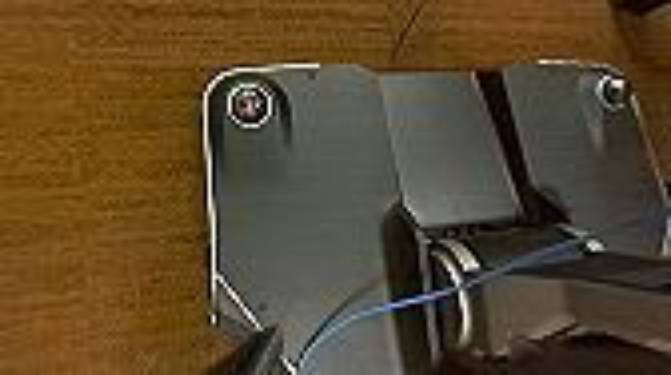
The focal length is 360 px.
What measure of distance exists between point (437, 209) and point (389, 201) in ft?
0.261

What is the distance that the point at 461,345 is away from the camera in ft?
1.152

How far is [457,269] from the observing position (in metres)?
0.357

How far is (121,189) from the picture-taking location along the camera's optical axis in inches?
19.61

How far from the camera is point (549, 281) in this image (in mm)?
285

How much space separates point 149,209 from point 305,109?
0.245 m

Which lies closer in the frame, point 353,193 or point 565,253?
point 565,253

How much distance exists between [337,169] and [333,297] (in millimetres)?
152

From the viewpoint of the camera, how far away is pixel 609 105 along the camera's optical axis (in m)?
0.550

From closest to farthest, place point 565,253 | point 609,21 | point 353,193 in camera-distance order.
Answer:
point 565,253, point 353,193, point 609,21

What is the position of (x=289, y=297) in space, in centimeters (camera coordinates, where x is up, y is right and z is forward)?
(-12.3, -5.1, 40.7)

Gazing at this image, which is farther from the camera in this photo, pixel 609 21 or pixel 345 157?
pixel 609 21

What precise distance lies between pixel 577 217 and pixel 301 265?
387 mm

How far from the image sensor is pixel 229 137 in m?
0.432

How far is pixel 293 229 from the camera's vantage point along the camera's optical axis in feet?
1.392

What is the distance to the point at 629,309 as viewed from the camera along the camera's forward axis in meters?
0.235

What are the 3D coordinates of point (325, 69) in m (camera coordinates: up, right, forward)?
(0.156, -0.013, 0.477)

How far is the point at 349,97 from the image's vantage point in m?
0.475

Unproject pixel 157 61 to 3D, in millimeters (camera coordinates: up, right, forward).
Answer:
(188, -263, 538)

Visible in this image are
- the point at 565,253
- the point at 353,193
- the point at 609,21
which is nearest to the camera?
the point at 565,253

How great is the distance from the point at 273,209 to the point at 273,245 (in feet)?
0.137

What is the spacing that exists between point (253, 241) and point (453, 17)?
0.717m
